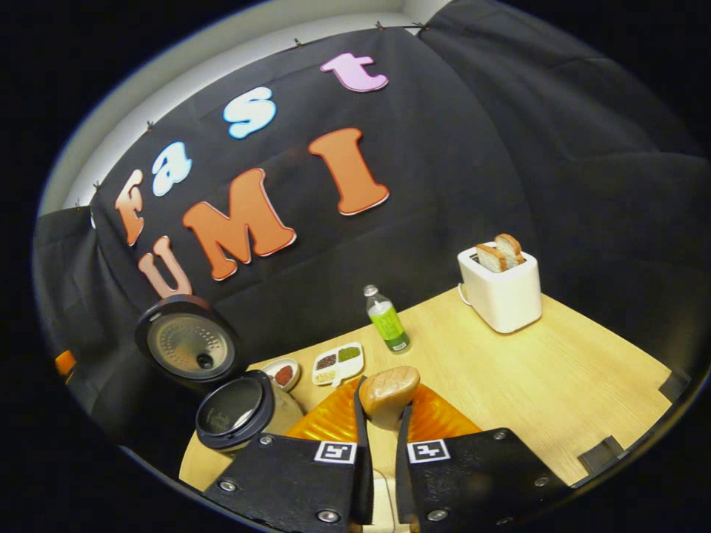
- more distant of the surface at (192, 377) / the surface at (441, 440): The surface at (192, 377)
- the bottle camera depth: 54 cm
- the surface at (211, 376) distance from lens: 44 cm
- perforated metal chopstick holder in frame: No
- small round dish in view: Yes
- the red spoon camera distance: No red spoon in this image
- toaster position in the image: (501, 289)
